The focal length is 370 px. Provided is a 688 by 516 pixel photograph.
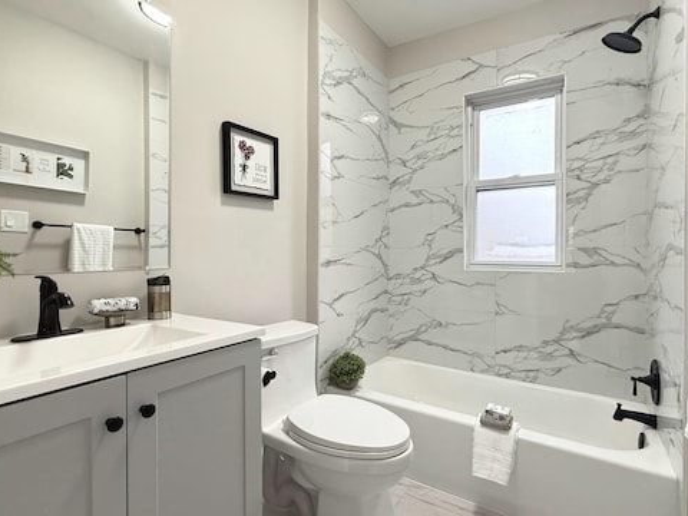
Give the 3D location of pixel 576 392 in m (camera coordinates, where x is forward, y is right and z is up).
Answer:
(2.17, 1.41, -0.81)

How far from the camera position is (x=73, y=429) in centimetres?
80

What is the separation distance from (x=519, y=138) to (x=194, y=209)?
83.9 inches

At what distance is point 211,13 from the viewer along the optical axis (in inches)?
65.5

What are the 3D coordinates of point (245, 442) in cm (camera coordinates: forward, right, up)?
(118, -30, -58)

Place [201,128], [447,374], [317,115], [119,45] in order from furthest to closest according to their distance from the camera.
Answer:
[447,374] > [317,115] > [201,128] > [119,45]

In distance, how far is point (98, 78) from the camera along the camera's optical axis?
1322 millimetres

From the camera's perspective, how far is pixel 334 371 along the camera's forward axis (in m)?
2.17

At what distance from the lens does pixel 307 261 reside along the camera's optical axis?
7.20 ft

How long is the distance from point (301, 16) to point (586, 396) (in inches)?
108

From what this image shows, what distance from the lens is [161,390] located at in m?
0.95

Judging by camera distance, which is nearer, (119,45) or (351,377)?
(119,45)

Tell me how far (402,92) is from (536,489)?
2.61 m

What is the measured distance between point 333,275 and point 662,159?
1755 mm

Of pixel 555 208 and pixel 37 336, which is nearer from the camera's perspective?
pixel 37 336

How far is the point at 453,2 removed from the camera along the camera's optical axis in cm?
230

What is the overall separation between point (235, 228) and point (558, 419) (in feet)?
7.02

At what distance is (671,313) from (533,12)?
1958mm

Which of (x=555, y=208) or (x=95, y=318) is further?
(x=555, y=208)

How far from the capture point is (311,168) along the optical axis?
2175 mm

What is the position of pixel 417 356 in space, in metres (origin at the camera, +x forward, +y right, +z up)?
(2.76, 0.56, -0.74)

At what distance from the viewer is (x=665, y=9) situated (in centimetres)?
158

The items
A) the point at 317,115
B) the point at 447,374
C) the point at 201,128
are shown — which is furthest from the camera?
the point at 447,374
